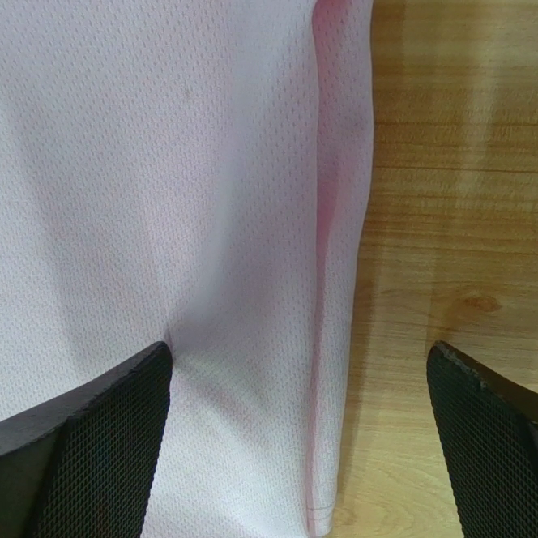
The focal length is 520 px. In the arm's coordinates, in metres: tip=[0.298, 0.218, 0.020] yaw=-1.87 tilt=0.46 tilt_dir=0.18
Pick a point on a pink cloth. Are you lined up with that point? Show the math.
Pink cloth: pixel (82, 164)
Going straight down, the gripper lands at: (302, 350)
Offset right in the image ~ -0.060 m
Offset up in the image ~ 0.051 m
Image right, in the arm's axes = (cos(yaw), sin(yaw)) = (cos(-1.87), sin(-1.87)) = (-0.295, -0.956)
Image up, in the arm's axes = (-sin(yaw), cos(yaw)) = (0.956, -0.295)
Move = offset right * image right + offset up * image up = -0.060 * (-0.295, -0.956) + 0.051 * (0.956, -0.295) = (0.066, 0.042) m
Goal = tip + move = (0.298, 0.218) + (0.066, 0.042) = (0.364, 0.260) m
Length of the move = sqrt(0.066**2 + 0.042**2) = 0.078 m
Lined up (within 0.02 m)? 0.078 >= 0.02, so no
